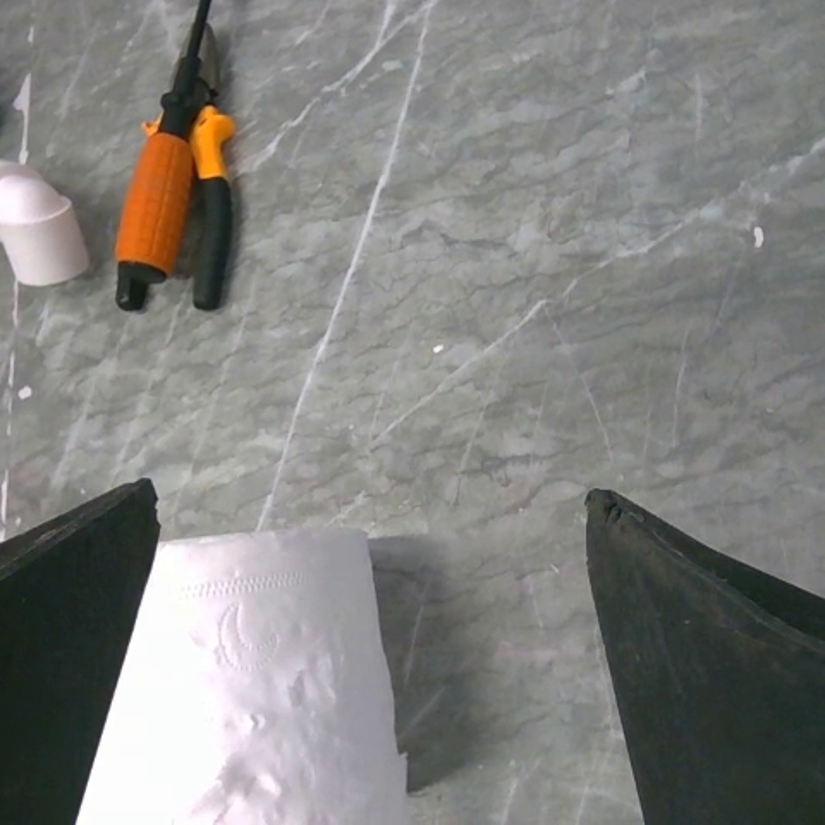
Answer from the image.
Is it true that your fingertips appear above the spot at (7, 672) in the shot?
Yes.

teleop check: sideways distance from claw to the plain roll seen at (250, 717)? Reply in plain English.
The TCP must translate sideways to align with the plain roll seen at (250, 717), by 3.2 centimeters left.

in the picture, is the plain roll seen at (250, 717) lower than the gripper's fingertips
Yes.

